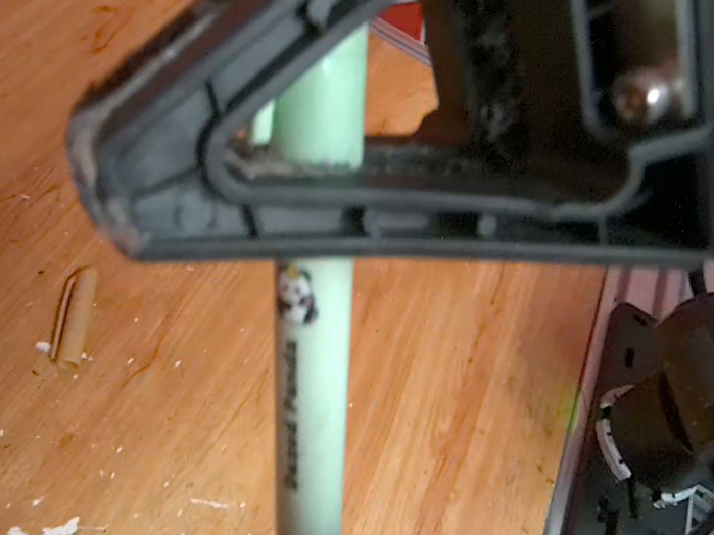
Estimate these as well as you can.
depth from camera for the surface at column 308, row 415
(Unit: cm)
10.4 centimeters
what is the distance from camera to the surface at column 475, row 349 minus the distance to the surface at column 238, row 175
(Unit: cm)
40.0 centimeters
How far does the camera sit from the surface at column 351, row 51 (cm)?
8.5 centimeters
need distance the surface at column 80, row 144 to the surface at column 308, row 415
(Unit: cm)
5.0 centimeters
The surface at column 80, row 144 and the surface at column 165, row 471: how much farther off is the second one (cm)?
30.5 centimeters
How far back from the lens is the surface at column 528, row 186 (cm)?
9.3 centimeters
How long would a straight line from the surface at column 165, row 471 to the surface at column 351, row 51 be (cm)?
33.8 centimeters
